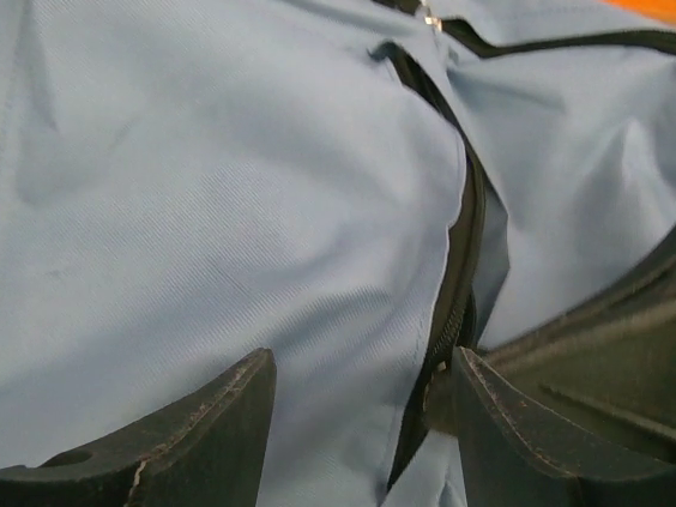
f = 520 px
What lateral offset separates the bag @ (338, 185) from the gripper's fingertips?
left 0.011 m
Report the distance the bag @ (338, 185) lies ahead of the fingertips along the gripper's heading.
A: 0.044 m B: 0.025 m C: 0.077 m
C
